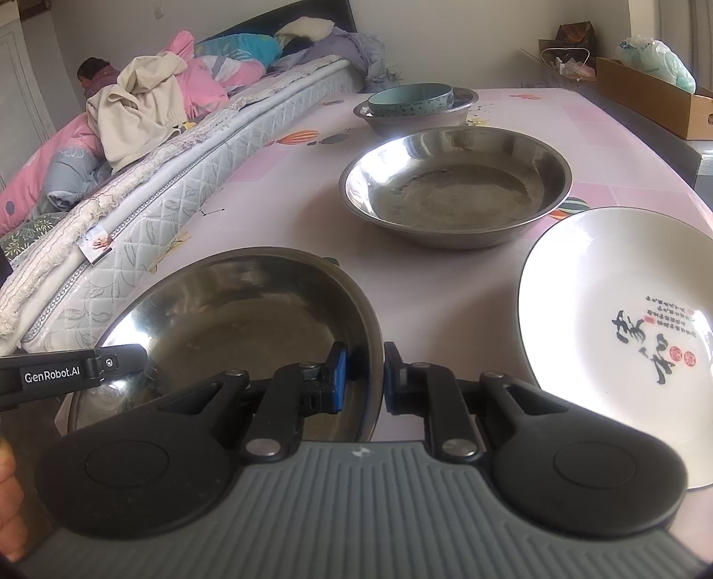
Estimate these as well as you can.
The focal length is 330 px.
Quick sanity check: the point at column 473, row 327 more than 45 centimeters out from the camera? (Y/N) N
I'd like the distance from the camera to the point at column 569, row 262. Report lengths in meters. Roughly 0.170 meters from the viewpoint.
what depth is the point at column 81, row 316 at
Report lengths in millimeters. That's 435 millimeters.
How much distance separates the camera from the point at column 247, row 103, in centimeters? Around 86.6 centimeters.
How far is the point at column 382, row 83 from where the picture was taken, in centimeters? 159.4 centimeters.
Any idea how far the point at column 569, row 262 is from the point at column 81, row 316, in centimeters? It comes to 68.1 centimeters.
